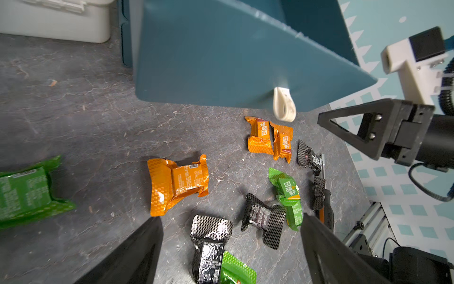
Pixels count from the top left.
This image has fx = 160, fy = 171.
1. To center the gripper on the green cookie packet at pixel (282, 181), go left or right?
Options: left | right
right
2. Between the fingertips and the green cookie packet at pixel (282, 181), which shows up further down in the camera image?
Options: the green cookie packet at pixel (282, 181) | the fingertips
the fingertips
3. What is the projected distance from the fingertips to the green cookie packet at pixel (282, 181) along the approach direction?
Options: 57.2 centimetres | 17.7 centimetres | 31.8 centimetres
17.7 centimetres
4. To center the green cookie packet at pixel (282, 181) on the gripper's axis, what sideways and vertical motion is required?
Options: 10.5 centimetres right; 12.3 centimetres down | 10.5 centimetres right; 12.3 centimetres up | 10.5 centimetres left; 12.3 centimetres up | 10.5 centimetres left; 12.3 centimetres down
10.5 centimetres right; 12.3 centimetres down
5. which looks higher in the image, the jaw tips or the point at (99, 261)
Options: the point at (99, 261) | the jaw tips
the jaw tips
